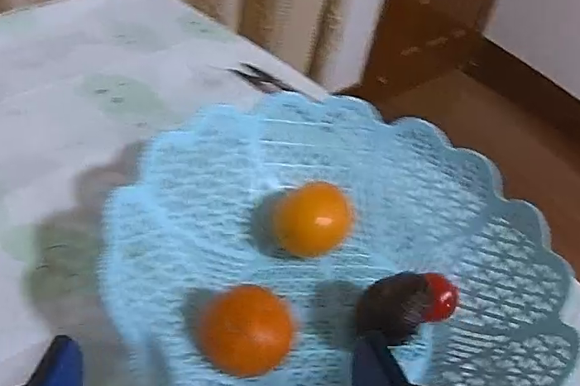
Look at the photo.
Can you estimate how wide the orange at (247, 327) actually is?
About 0.04 m
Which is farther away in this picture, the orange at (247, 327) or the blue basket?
The blue basket
